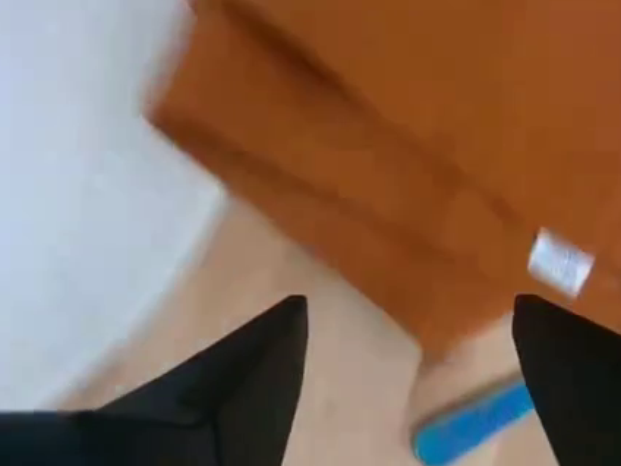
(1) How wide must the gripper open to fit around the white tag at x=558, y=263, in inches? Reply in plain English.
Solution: The span of the white tag at x=558, y=263 from edge to edge is 0.7 in.
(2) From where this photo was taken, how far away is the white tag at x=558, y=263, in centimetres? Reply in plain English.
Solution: From the viewpoint of this photo, the white tag at x=558, y=263 is 18.3 cm away.
